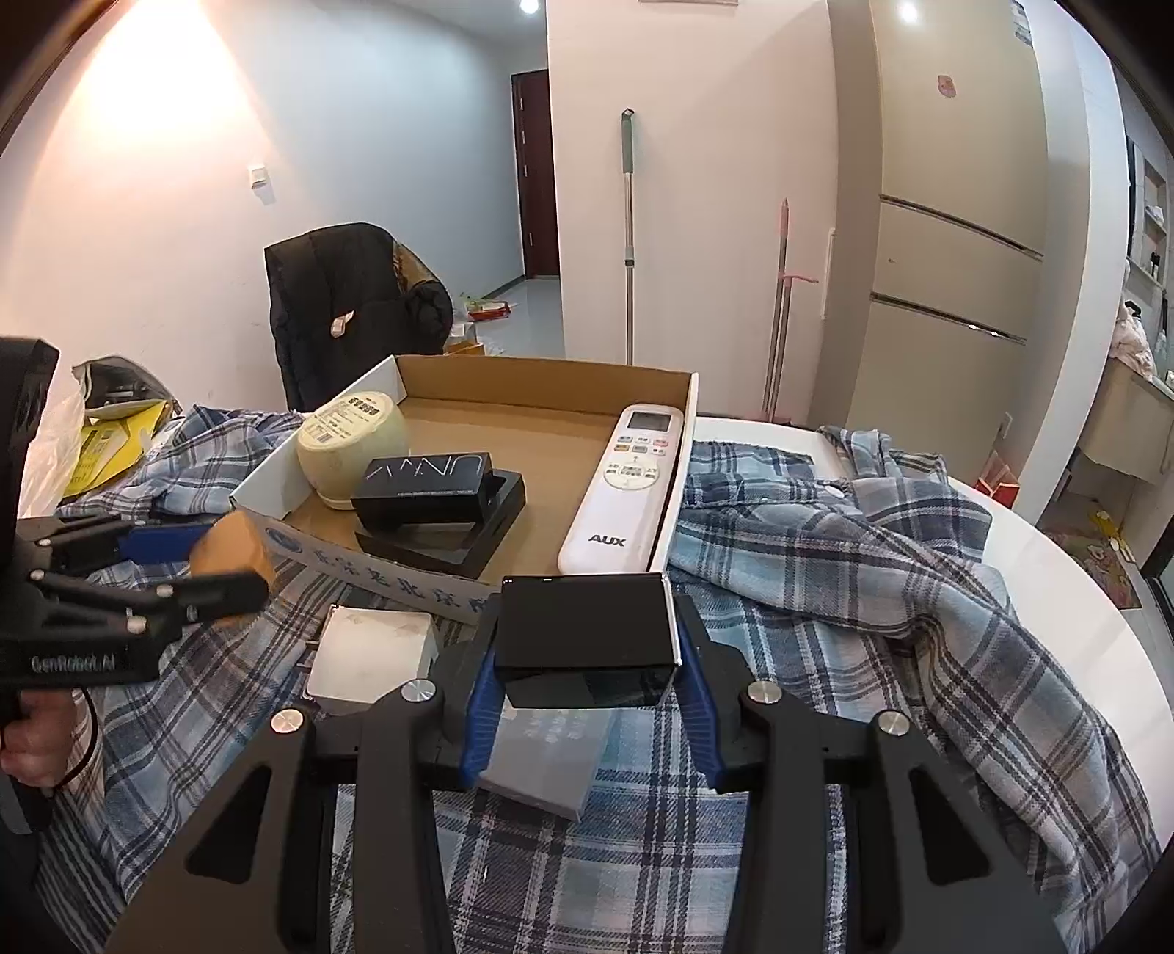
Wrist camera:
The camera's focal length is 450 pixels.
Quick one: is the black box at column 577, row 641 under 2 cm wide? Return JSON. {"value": false}
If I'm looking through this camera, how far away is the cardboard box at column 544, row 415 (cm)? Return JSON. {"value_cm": 31.6}
